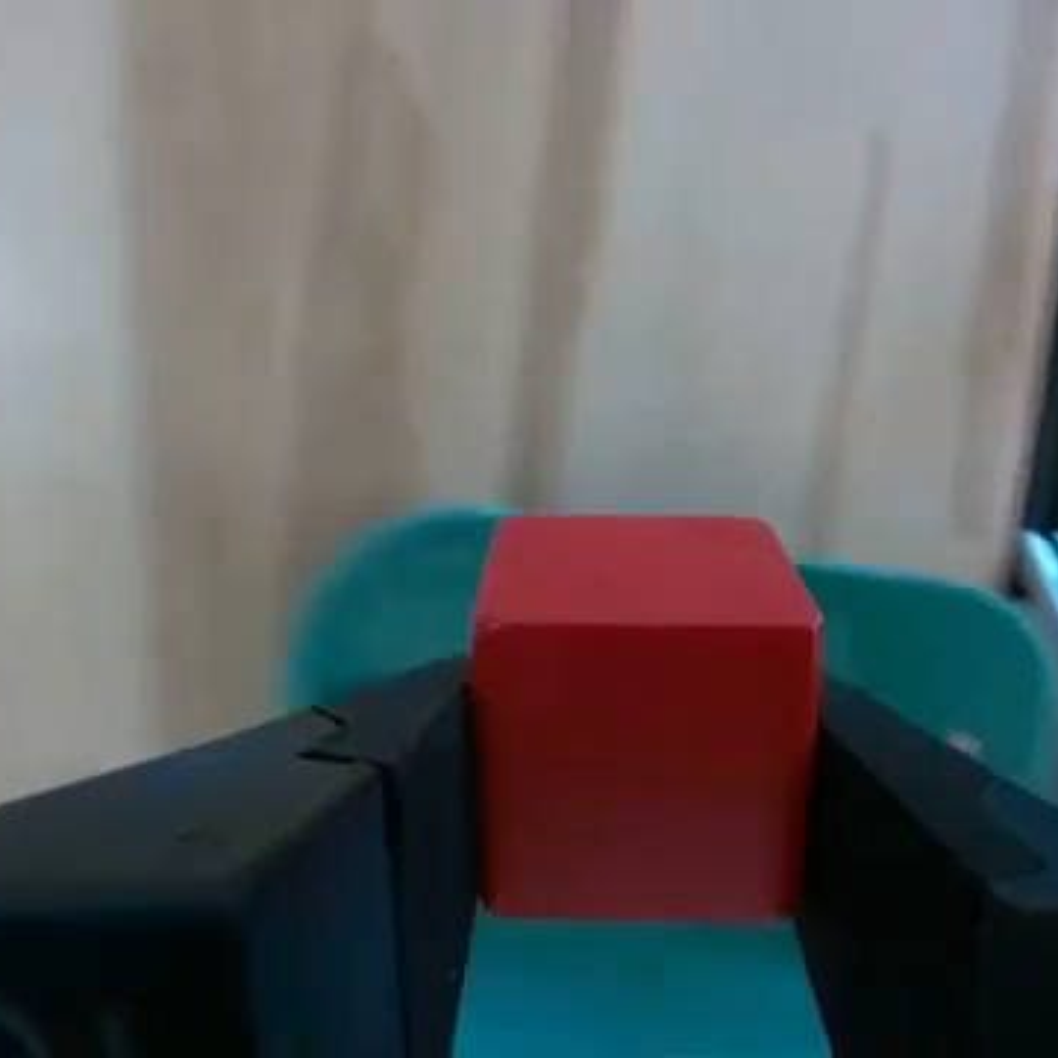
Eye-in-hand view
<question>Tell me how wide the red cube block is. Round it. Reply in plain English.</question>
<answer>I'd put it at 0.03 m.</answer>
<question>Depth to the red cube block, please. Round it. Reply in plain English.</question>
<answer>The red cube block sits about 0.08 m away.</answer>
